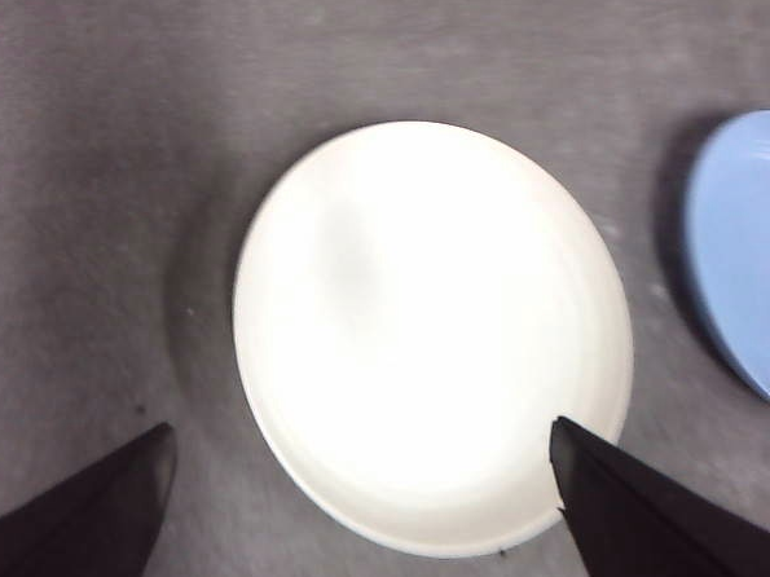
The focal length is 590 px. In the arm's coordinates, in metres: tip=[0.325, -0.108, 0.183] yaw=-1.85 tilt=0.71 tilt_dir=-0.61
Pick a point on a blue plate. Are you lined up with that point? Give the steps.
Blue plate: at (727, 198)
Spot straight below the gripper: (283, 460)
Offset right in the image ≈ 0.276 m
Offset up in the image ≈ 0.162 m
Image right, in the arm's axes = (cos(yaw), sin(yaw)) = (cos(-1.85), sin(-1.85)) = (-0.276, -0.961)
Image up, in the arm's axes = (-sin(yaw), cos(yaw)) = (0.961, -0.276)
Move = offset right · image right + offset up · image up = 0.276 · (-0.276, -0.961) + 0.162 · (0.961, -0.276) = (0.080, -0.310) m
Goal = tip + move = (0.325, -0.108) + (0.080, -0.310) = (0.405, -0.418) m
Length of the move = √(0.080² + (-0.310)²) = 0.320 m
Lined up (within 0.02 m)? 0.320 ≥ 0.02, so no
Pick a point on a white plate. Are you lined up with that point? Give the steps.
White plate: at (431, 304)
Spot straight below the gripper: (283, 460)
Offset right in the image ≈ 0.076 m
Offset up in the image ≈ 0.078 m
Image right, in the arm's axes = (cos(yaw), sin(yaw)) = (cos(-1.85), sin(-1.85)) = (-0.276, -0.961)
Image up, in the arm's axes = (-sin(yaw), cos(yaw)) = (0.961, -0.276)
Move = offset right · image right + offset up · image up = 0.076 · (-0.276, -0.961) + 0.078 · (0.961, -0.276) = (0.054, -0.095) m
Goal = tip + move = (0.325, -0.108) + (0.054, -0.095) = (0.379, -0.203) m
Length of the move = √(0.054² + (-0.095)²) = 0.109 m
Lined up (within 0.02 m)? 0.109 ≥ 0.02, so no
